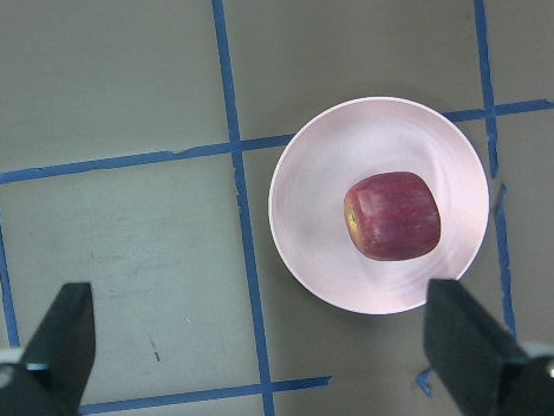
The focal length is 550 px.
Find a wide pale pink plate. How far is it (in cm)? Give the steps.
Location: (365, 138)
Edges: (289, 267), (467, 140)
Span in pixels = sqrt((467 - 289)**2 + (267 - 140)**2) = 219 px
Real span ~ 19.5 cm
Distance from the camera = focal length * real span / span in pixels = 550 * 19.5 / 219 = 49.0 cm
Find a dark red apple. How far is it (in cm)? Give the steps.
Location: (391, 215)
Edges: (347, 228), (436, 205)
Span in pixels = sqrt((436 - 347)**2 + (228 - 205)**2) = 92 px
Real span ~ 7.6 cm
Distance from the camera = focal length * real span / span in pixels = 550 * 7.6 / 92 = 45.4 cm
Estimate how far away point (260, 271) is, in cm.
53.0
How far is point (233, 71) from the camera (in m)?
0.518
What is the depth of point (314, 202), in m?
0.517
